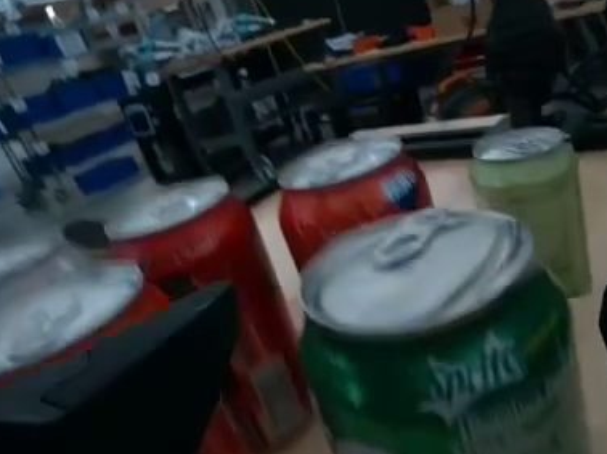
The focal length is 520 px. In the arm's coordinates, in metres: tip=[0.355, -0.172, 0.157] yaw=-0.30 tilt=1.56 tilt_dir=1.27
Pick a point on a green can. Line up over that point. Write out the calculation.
Green can: pixel (440, 360)
Where the gripper would land: below the image
Gap right in the image ≈ 0.002 m
Gap up in the image ≈ -0.010 m (as if seen from straight overhead; perspective puts the point's pixel above the landing spot)
Image right, in the arm's axes = (cos(yaw), sin(yaw)) = (cos(-0.30), sin(-0.30)) = (0.955, -0.296)
Image up, in the arm's axes = (-sin(yaw), cos(yaw)) = (0.296, 0.955)
Move = gap right × image right + gap up × image up = 0.002 × (0.955, -0.296) + (-0.010) × (0.296, 0.955) = (-0.001, -0.010) m
New position = tip + move = (0.355, -0.172) + (-0.001, -0.010) = (0.354, -0.182) m
Length of the move = √((-0.001)² + (-0.010)²) = 0.010 m
Already lined up (within 0.02 m)? 0.010 < 0.02, so yes
